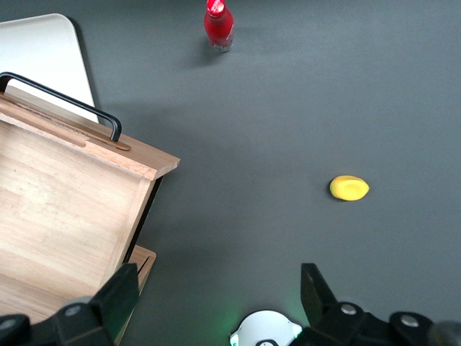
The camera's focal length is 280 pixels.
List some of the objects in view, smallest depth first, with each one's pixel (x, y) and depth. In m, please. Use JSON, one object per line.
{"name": "red bottle", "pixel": [218, 21], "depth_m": 0.435}
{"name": "wooden box", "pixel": [74, 200], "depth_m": 0.443}
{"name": "white tray", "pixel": [45, 50], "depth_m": 0.590}
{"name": "yellow lemon", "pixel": [345, 187], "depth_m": 0.616}

